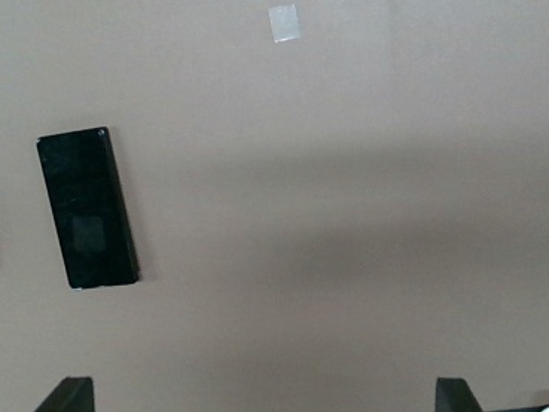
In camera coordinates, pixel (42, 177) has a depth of 57.8 centimeters.
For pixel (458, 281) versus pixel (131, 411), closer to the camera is pixel (458, 281).
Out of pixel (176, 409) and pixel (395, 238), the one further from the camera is pixel (176, 409).
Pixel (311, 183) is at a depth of 53.8 centimeters.
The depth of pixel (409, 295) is 55.1 centimeters.
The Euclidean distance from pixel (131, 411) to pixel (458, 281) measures 36.7 centimeters.
